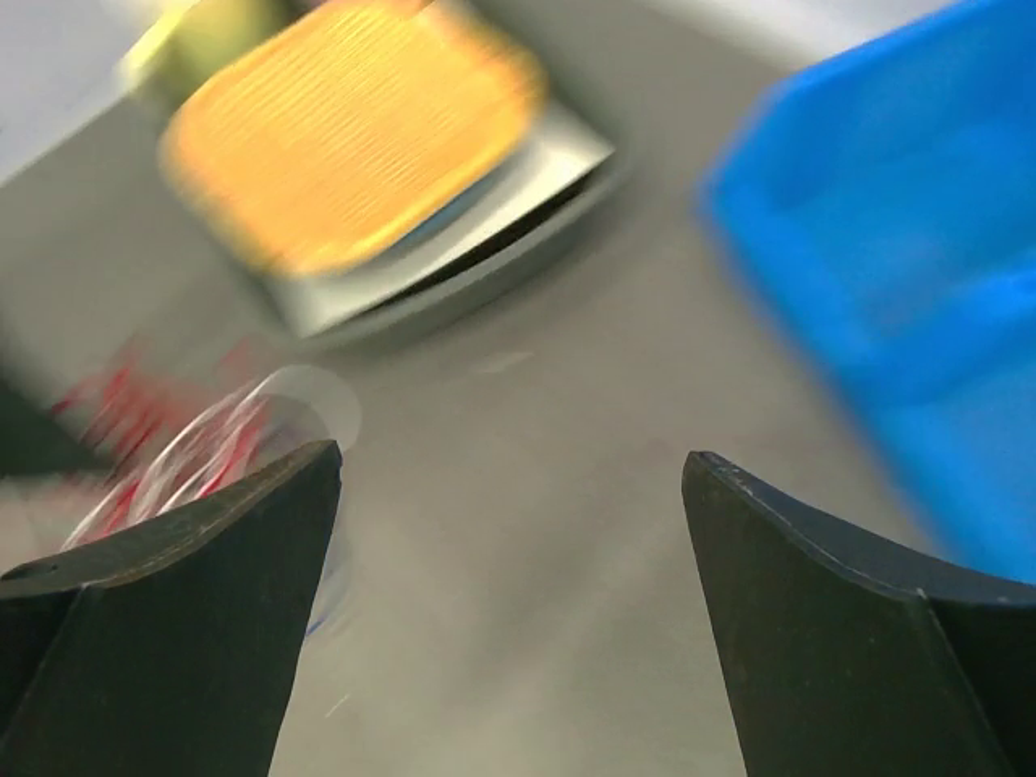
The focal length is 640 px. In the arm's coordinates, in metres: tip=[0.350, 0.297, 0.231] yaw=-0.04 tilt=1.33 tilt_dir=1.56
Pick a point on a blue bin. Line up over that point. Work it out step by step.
Blue bin: pixel (871, 203)
Going straight down, the gripper lands at: (556, 593)
Error right in the image ≈ 0.209 m
Error up in the image ≈ 0.237 m
Image right, in the arm's axes = (cos(yaw), sin(yaw)) = (cos(-0.04), sin(-0.04)) = (0.999, -0.040)
Image up, in the arm's axes = (-sin(yaw), cos(yaw)) = (0.040, 0.999)
Move = error right × image right + error up × image up = 0.209 × (0.999, -0.040) + 0.237 × (0.040, 0.999) = (0.218, 0.228) m
Target = tip + move = (0.350, 0.297) + (0.218, 0.228) = (0.568, 0.525) m
Length of the move = √(0.218² + 0.228²) = 0.315 m
Lined up before the move (within 0.02 m)? 0.315 ≥ 0.02, so no
